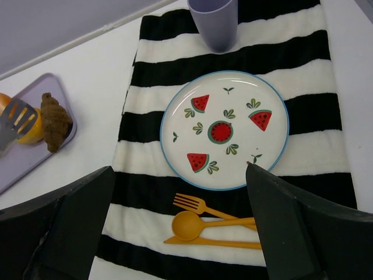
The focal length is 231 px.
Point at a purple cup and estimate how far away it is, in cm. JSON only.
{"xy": [214, 23], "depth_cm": 36.0}
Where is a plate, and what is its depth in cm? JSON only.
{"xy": [245, 140], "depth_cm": 35.8}
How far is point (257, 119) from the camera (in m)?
0.362
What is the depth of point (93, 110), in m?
0.488
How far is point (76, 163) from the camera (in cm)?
45.4
